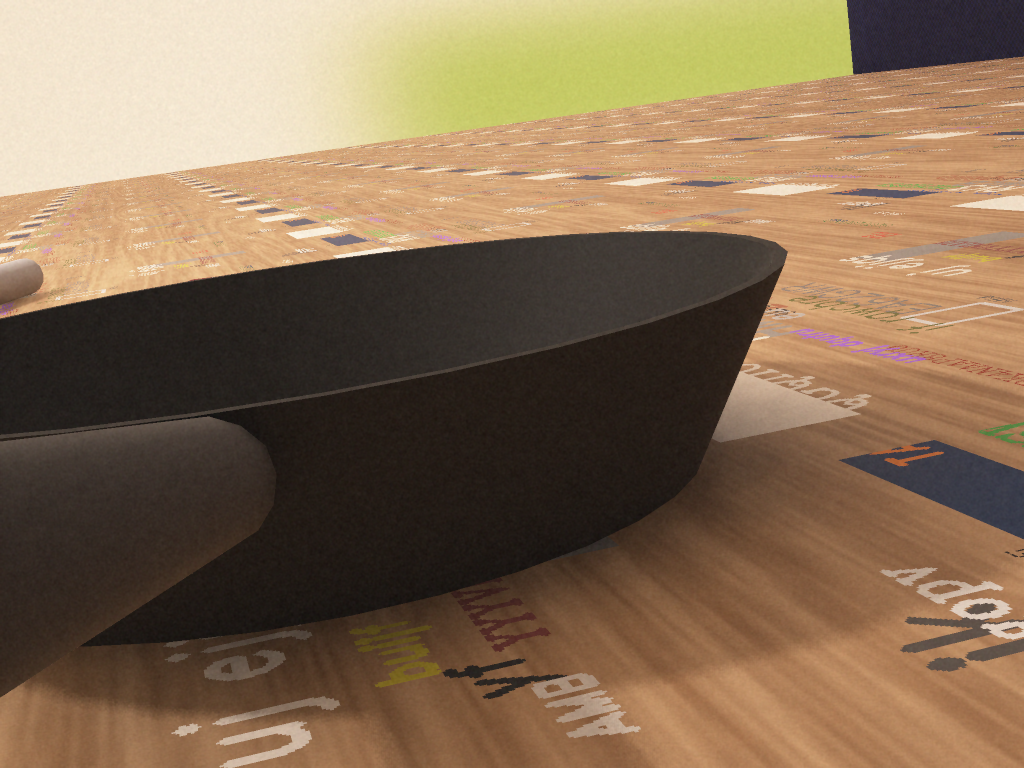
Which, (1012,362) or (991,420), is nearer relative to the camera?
(991,420)

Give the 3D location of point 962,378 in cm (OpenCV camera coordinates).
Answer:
(11.8, -0.1, 38.4)

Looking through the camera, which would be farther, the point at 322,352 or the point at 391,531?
the point at 322,352

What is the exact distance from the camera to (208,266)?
1.042 metres

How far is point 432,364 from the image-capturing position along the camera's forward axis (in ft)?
1.468

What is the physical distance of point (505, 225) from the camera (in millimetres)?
1040

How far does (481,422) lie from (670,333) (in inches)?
1.65

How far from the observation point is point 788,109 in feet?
8.616

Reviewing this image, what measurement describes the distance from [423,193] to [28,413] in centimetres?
118.7

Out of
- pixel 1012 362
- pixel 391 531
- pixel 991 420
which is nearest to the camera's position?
pixel 391 531

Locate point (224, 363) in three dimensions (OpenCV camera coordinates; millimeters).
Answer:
(-88, -6, 450)

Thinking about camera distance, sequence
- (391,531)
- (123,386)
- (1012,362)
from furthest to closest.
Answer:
(123,386) → (1012,362) → (391,531)

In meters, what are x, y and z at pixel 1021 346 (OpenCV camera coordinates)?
(0.143, -0.011, 0.413)

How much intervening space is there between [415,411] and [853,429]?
0.143 m

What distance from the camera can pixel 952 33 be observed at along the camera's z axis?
472.8 centimetres

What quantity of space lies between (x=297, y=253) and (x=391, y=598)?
0.802 m

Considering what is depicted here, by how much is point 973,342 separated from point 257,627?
0.249m

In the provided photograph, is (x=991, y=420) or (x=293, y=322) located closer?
(x=991, y=420)

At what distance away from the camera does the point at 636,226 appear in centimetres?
90.3

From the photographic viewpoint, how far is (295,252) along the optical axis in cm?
105.8

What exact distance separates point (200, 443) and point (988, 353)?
0.907ft

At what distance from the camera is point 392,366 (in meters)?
0.451

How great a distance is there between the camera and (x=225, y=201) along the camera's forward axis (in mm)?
2061
